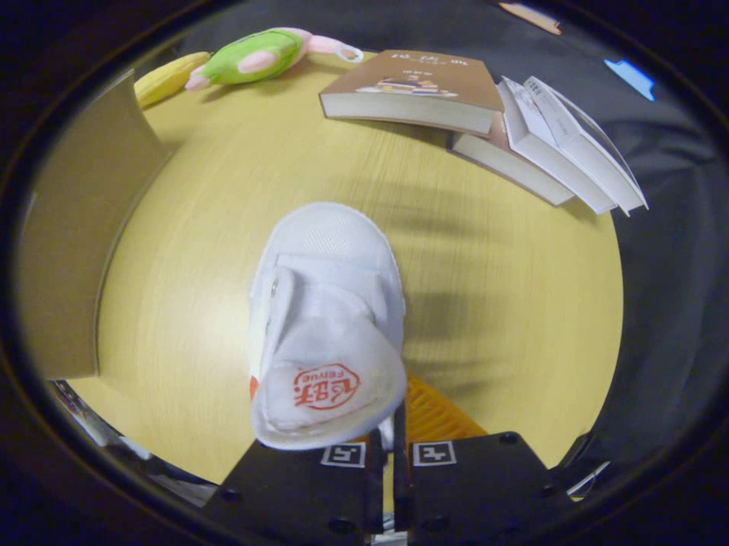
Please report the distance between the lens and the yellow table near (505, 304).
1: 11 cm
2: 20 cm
2
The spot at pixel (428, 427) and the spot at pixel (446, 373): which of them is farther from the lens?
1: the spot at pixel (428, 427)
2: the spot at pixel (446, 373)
2
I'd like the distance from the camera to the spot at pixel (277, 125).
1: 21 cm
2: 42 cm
1
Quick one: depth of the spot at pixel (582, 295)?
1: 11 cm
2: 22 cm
2
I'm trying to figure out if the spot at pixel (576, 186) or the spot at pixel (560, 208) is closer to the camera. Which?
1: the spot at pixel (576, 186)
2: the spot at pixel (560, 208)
1
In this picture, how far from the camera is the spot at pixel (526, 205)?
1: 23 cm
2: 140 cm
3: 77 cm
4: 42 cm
1
